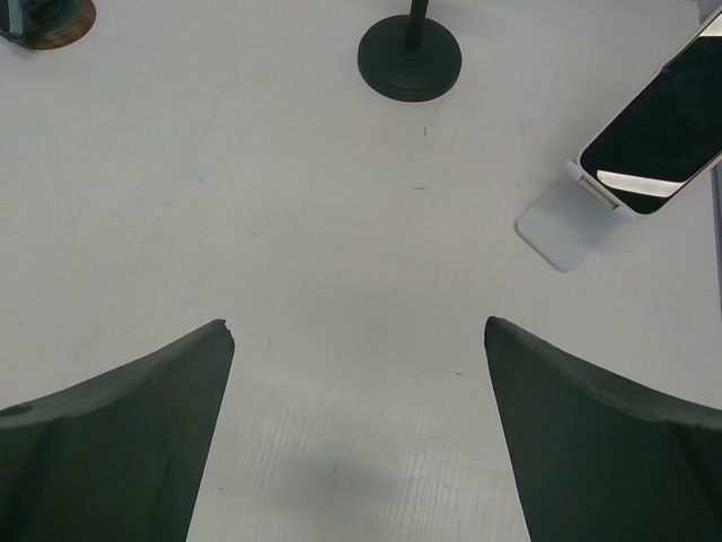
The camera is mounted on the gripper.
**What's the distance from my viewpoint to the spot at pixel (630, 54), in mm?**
Its depth is about 496mm.

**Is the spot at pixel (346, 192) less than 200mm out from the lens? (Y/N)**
N.

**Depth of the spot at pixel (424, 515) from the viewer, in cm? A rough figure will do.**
That's 32cm.

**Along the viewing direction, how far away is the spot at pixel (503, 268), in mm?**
Somewhere near 390mm.

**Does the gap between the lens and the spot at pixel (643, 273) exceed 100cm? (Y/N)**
N.

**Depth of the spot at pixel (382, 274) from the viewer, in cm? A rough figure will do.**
The spot at pixel (382, 274) sits about 38cm away.

